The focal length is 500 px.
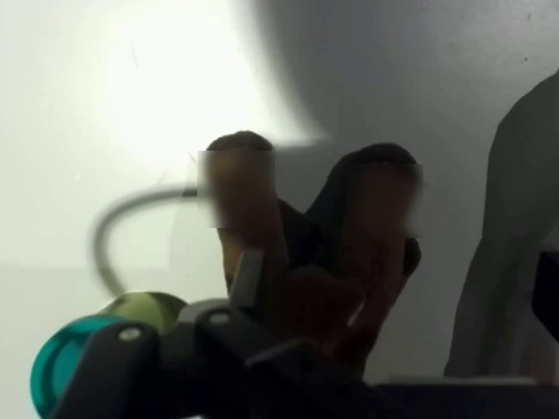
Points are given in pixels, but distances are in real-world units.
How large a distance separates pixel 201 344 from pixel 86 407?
0.03 metres

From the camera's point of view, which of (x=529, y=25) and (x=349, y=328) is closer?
(x=349, y=328)

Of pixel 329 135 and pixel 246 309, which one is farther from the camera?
pixel 329 135

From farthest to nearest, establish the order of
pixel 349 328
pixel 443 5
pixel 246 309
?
pixel 443 5 > pixel 349 328 > pixel 246 309

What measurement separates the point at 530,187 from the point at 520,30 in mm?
75

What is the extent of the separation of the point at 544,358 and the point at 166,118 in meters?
0.20

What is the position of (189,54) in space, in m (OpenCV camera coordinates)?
(-0.041, -0.071, 0.231)

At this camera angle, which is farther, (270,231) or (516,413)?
(270,231)

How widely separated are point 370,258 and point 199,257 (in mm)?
98

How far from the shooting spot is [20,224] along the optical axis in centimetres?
24.5

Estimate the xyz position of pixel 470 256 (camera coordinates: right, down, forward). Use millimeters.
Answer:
(95, 23, 247)

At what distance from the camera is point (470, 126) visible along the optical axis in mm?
236

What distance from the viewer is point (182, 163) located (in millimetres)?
240

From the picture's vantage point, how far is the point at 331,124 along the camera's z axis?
236mm

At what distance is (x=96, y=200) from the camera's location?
24.3cm

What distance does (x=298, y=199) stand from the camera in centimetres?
24.2

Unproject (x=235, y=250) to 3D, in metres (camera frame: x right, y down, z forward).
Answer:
(-0.016, 0.015, 0.188)

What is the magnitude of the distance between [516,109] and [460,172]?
4.0 centimetres

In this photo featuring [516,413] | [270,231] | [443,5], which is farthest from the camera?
[443,5]

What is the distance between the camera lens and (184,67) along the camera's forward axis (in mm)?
232

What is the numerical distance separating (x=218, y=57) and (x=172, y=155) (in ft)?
0.17

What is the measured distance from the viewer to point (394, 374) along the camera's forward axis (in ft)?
0.84

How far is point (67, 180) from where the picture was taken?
241 mm
